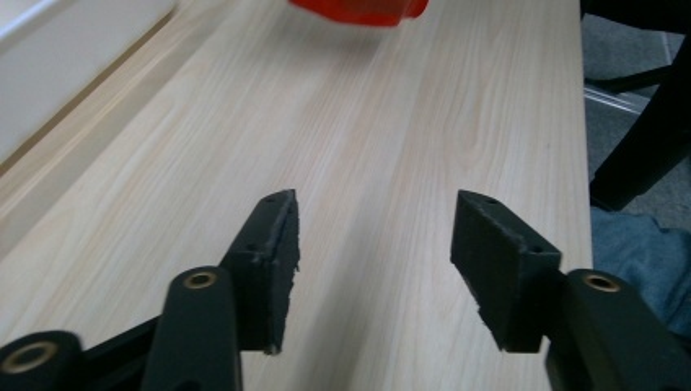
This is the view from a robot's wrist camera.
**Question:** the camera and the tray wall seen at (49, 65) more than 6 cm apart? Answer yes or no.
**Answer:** Yes.

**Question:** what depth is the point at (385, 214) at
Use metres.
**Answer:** 0.172 m.

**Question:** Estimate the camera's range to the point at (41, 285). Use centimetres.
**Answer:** 13.9 cm.

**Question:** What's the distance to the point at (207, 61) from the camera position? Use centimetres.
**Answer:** 20.9 cm.

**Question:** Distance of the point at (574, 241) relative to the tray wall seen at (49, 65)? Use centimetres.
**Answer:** 25.9 cm.

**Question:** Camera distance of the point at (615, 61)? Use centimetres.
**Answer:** 133.3 cm.

